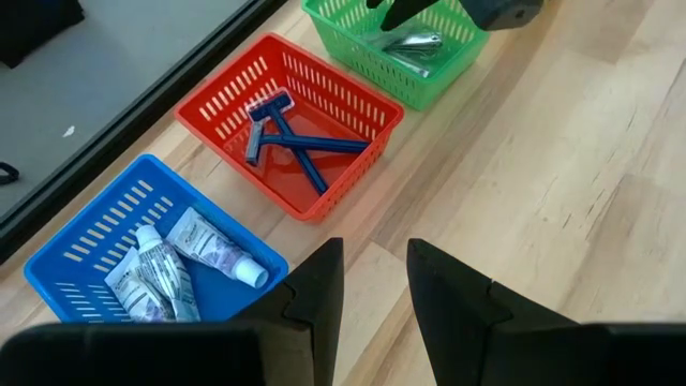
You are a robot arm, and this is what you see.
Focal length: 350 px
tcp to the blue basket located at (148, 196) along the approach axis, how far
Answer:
162 millimeters.
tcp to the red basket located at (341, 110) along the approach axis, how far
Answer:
214 millimeters.
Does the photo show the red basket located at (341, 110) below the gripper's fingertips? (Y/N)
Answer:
N.
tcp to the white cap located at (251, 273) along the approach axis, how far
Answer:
119 millimeters.
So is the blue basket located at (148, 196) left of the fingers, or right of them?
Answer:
Left.
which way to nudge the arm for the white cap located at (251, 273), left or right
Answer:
Left.
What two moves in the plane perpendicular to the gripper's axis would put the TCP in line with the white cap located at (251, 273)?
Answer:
Left: 79 millimeters / down: 83 millimeters.
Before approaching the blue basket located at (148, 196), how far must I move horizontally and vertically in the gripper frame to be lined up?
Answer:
Left: 169 millimeters / down: 39 millimeters.
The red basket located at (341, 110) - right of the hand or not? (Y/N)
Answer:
N.
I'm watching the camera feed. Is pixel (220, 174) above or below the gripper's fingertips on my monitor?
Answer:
Above.
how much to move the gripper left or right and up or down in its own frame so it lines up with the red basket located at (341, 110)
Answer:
Left: 15 millimeters / up: 22 millimeters.
